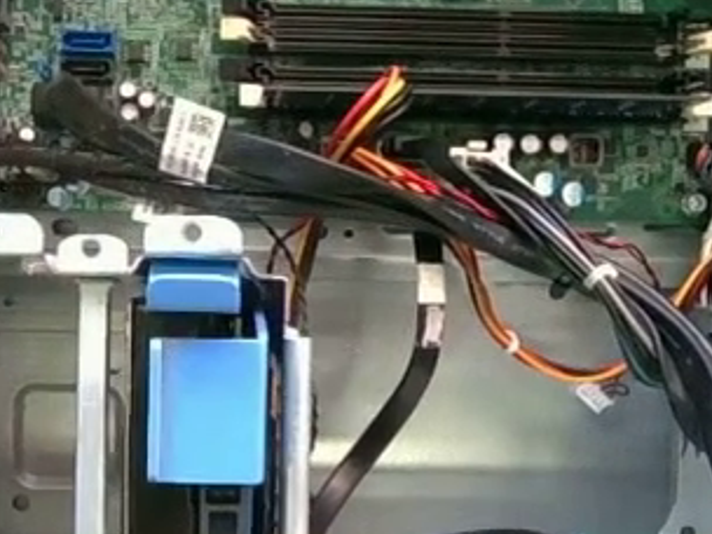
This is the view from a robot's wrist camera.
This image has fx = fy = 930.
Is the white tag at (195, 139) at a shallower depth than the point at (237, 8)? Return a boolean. true
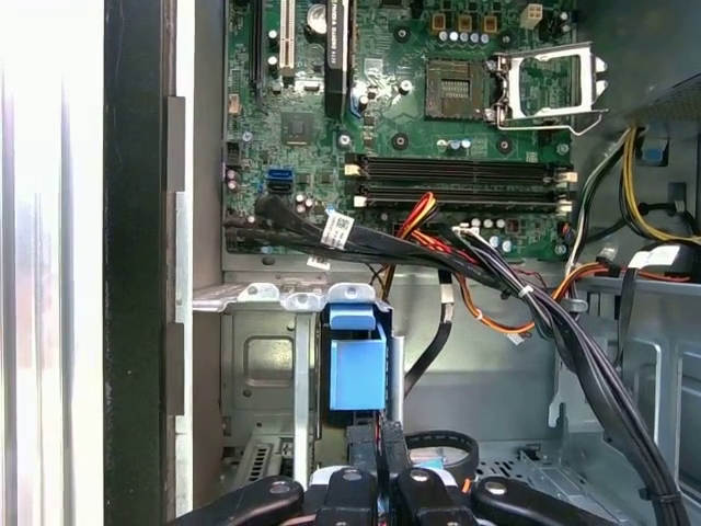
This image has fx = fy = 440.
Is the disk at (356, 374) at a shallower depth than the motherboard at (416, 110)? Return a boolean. true
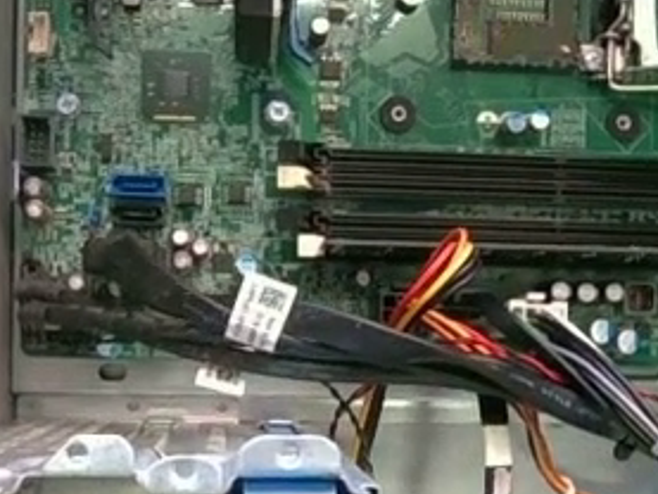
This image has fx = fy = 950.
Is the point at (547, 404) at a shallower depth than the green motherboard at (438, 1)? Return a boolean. true
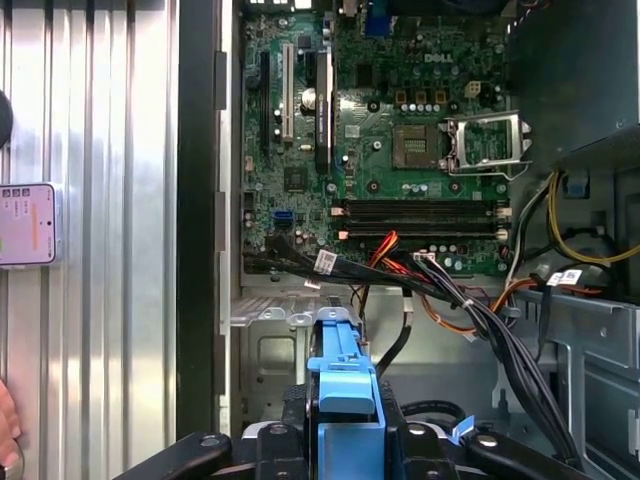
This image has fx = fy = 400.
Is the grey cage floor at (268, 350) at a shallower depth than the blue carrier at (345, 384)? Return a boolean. false
